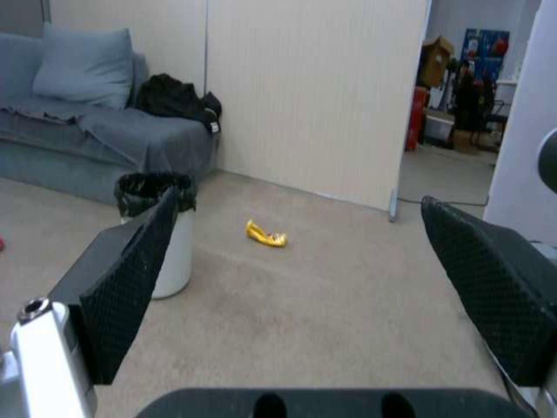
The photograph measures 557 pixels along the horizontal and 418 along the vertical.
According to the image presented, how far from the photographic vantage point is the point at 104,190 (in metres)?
1.40

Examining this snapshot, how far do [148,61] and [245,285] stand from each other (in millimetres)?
1611

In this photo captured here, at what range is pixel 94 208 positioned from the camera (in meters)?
1.36

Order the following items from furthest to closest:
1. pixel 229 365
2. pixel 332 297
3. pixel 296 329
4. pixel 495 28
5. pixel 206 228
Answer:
pixel 495 28, pixel 206 228, pixel 332 297, pixel 296 329, pixel 229 365

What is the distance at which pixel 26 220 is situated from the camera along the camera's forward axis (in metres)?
1.20

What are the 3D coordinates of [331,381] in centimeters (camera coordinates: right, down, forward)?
(13.3, 32.6, 72.8)

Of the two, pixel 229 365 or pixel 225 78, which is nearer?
pixel 229 365

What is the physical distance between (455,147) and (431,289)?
3.90m

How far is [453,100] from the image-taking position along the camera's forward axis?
5.70 metres

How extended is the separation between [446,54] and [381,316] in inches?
215.27

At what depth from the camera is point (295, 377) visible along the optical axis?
725 mm

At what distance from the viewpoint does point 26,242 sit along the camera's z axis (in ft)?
3.50

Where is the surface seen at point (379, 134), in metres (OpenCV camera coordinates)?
(0.596, -0.345, 1.704)

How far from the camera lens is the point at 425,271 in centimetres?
122.4

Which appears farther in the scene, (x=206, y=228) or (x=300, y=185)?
(x=300, y=185)

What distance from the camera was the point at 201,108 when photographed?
183.7 cm

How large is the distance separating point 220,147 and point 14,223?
114.6 cm

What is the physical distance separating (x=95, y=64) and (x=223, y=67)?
2.552ft

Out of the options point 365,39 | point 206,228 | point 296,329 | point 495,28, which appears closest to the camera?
point 296,329

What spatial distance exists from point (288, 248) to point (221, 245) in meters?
0.29

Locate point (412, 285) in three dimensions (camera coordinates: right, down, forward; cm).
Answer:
(52.9, 22.1, 112.8)

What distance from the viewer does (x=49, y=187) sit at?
147.6 cm

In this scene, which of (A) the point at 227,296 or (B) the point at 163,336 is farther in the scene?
(A) the point at 227,296
